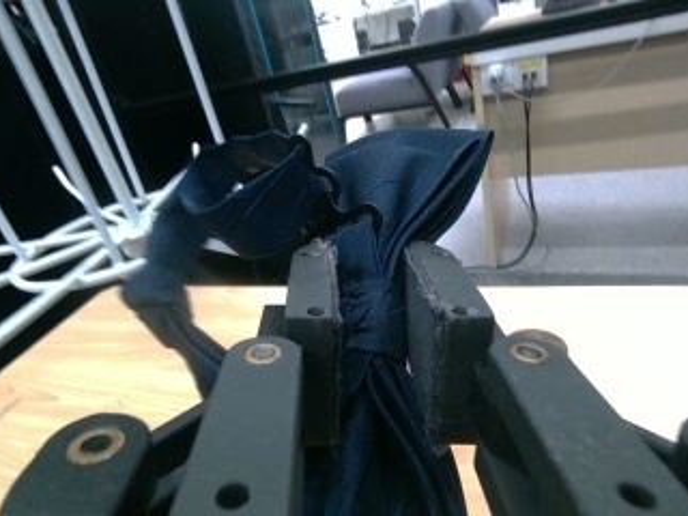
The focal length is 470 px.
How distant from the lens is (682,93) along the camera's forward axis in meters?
1.180

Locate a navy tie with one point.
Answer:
(351, 205)

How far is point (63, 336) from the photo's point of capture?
1.803 feet

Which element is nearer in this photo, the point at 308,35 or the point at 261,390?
the point at 261,390

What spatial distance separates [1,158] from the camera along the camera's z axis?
3.647 feet

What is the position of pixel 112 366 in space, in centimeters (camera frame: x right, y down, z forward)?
(-23.8, 11.1, 47.2)

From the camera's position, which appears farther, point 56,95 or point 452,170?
point 56,95

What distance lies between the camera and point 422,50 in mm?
986

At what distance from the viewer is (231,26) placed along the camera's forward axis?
1.276 metres

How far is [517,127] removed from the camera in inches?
52.13

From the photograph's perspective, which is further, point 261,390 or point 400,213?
point 400,213

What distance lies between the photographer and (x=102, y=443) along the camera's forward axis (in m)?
0.058

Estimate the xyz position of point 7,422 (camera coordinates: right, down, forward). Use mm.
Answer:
(-319, 156, 431)

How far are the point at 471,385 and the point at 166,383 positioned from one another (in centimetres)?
40.7

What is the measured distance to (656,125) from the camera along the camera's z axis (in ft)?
4.050

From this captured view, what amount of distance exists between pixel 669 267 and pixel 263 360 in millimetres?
1649

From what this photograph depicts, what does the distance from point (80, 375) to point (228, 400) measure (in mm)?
494

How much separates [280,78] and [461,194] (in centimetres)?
110.5
